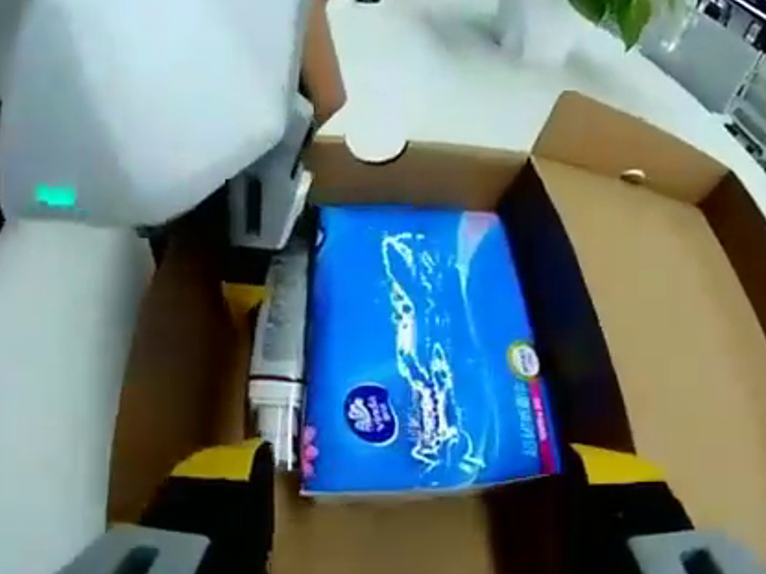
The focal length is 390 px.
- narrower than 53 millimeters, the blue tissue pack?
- nope
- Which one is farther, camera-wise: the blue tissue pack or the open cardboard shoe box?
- the open cardboard shoe box
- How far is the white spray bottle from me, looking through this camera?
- 171 millimeters
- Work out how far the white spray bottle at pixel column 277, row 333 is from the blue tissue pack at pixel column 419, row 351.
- 69 millimeters
